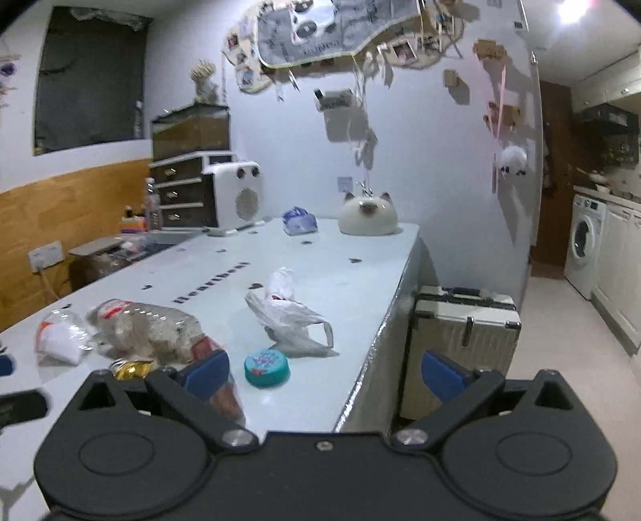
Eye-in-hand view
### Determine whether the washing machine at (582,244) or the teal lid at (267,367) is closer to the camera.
the teal lid

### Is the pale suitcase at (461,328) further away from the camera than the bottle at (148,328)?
yep

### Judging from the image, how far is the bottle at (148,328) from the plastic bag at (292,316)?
175mm

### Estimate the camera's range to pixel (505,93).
680mm

